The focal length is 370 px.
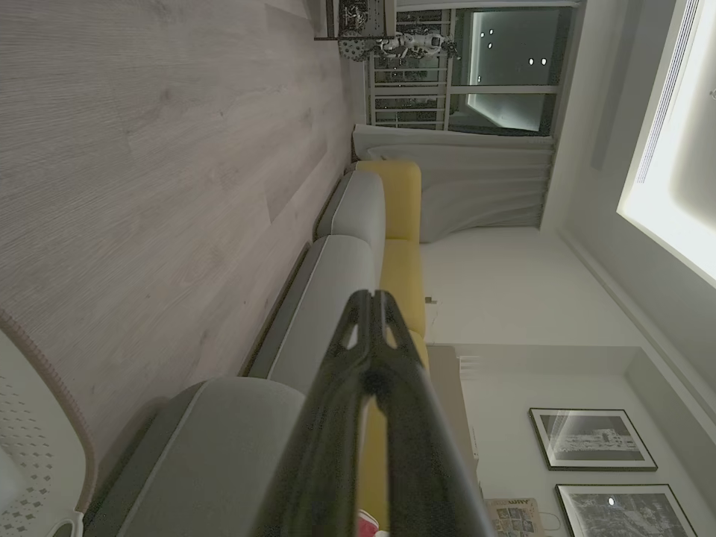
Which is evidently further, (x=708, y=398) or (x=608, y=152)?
(x=608, y=152)

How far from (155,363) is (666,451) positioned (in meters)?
2.843

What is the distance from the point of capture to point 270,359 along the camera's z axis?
1164 mm

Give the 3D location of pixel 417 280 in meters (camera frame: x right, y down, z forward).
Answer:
(0.430, 0.087, 2.648)

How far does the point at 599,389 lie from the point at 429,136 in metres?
2.637

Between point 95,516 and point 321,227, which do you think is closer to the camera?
point 95,516

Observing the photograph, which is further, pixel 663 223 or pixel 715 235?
pixel 663 223

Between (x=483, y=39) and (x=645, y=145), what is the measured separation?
5.912 ft

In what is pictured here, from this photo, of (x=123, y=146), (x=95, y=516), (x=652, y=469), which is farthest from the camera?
(x=652, y=469)

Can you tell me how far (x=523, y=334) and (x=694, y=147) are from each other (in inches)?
77.11

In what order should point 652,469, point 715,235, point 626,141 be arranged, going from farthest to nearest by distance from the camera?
1. point 626,141
2. point 715,235
3. point 652,469

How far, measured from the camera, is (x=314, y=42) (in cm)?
201.4

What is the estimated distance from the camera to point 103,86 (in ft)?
2.038

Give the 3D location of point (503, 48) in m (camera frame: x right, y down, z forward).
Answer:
(1.458, -2.220, 3.476)

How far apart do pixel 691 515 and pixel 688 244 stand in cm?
179.0

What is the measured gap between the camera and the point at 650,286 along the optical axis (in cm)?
271.2

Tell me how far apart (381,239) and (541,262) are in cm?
195.2

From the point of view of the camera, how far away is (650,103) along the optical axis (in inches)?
109.39

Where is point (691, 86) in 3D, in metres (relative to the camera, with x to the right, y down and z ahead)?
(2.620, -1.433, 2.569)

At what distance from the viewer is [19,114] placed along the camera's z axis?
1.584 feet

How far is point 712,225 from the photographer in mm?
2338

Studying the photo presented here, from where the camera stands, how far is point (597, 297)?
9.881ft

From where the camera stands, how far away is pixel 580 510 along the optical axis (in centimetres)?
184.7
